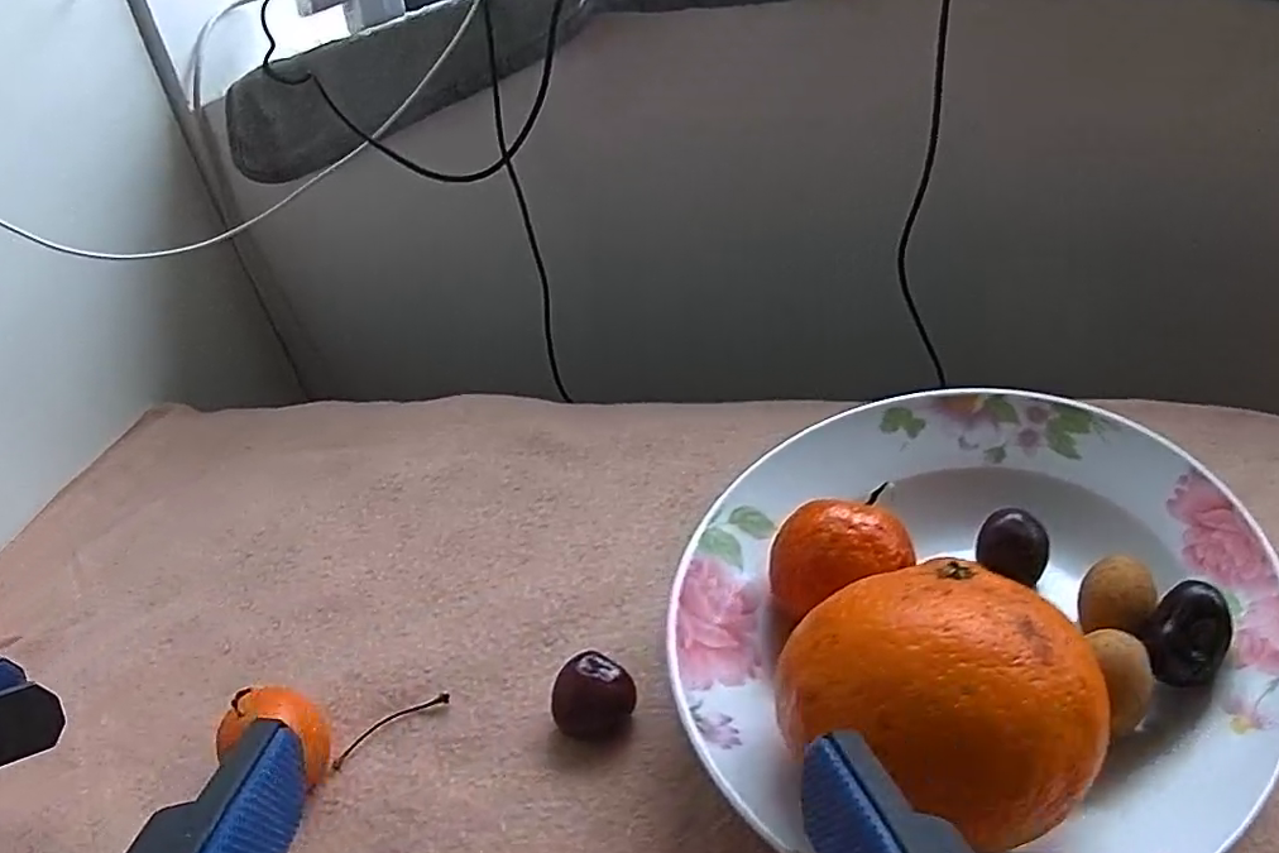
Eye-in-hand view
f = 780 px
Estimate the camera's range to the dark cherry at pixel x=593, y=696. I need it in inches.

8

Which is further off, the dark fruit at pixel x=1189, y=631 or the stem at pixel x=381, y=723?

stem

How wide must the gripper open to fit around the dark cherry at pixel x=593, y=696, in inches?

1

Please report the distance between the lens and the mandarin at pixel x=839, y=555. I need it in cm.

19

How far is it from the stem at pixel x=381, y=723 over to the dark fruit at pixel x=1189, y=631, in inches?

9

